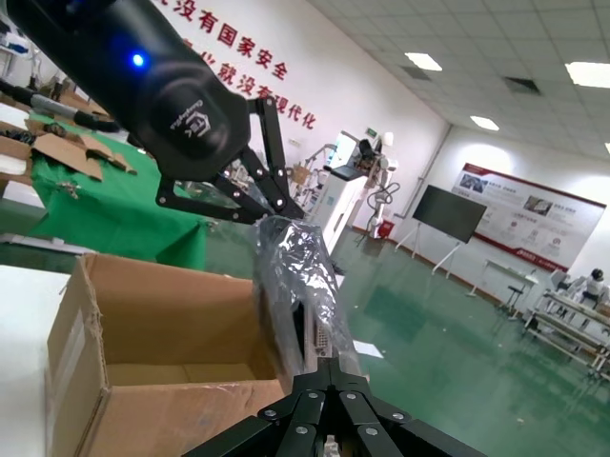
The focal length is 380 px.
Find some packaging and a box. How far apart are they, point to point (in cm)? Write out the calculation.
Packaging: at (303, 323), depth ~ 19.2 cm
Box: at (159, 364), depth ~ 57.5 cm
Difference in the image plane ~ 27.7 cm
Depth difference = 57.5 - 19.2 = 38.3 cm
Total distance = sqrt(difference in the image plane**2 + depth difference**2) = sqrt(27.7**2 + 38.3**2) = 47.3 cm
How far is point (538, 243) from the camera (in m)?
6.083
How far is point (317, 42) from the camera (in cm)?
615.3
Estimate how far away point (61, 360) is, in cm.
41.1
